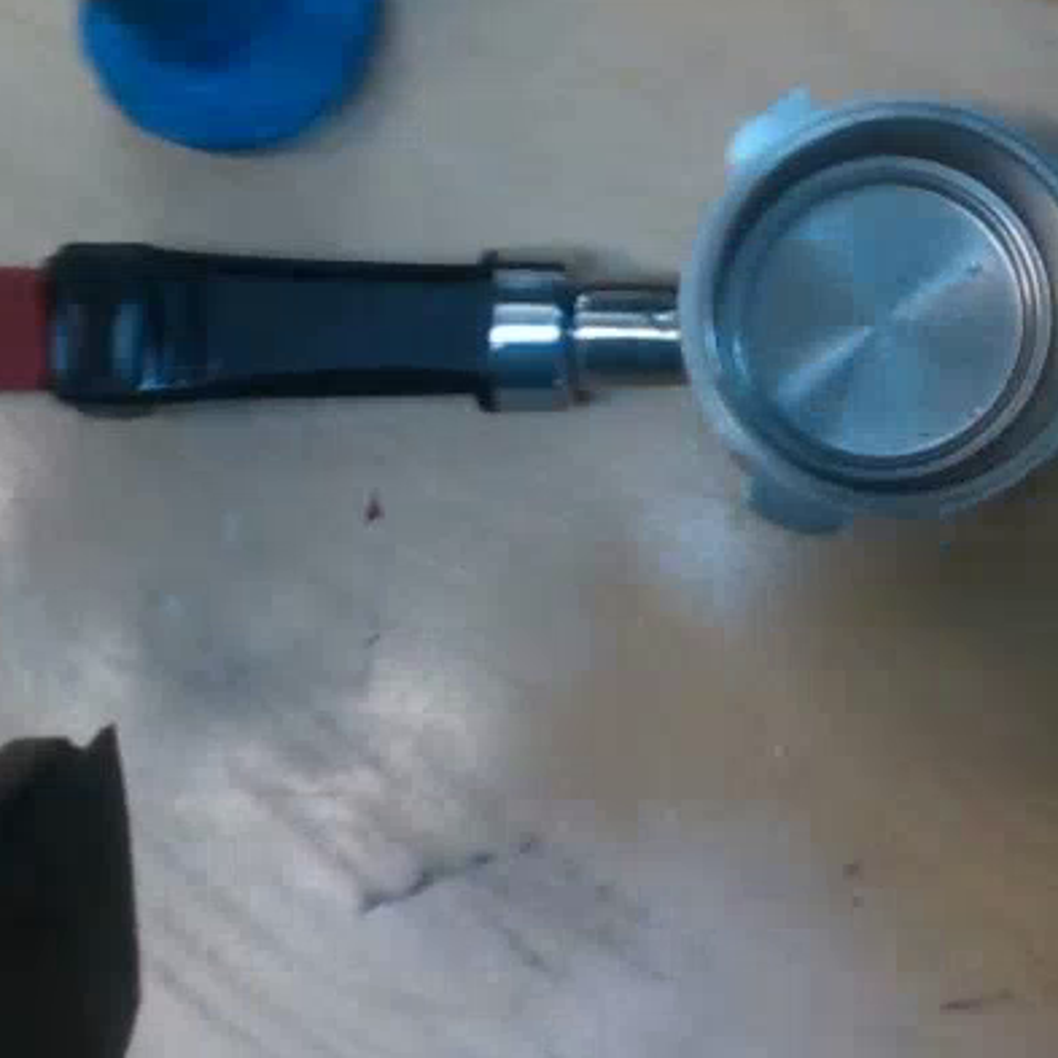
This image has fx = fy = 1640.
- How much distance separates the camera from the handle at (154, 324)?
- It's 9.8 inches away.
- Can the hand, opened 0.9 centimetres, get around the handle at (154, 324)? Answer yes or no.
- No
